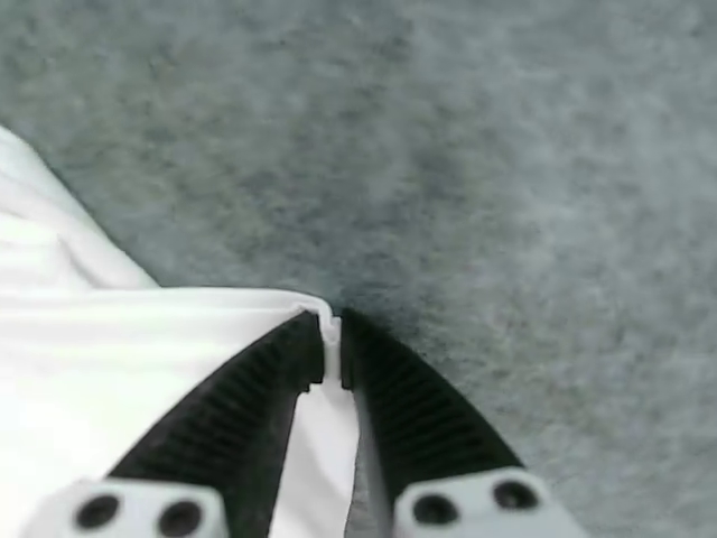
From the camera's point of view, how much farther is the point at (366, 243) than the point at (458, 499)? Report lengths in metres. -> ~0.027 metres
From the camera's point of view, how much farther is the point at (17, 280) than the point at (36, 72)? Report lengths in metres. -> ~0.025 metres
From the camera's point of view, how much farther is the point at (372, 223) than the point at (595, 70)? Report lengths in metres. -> ~0.022 metres
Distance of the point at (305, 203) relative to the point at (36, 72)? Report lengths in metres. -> ~0.053 metres
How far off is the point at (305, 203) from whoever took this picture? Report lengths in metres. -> ~0.098 metres
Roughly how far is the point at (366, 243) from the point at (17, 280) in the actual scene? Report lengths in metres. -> ~0.081 metres
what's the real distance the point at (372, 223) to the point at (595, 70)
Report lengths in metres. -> ~0.044 metres
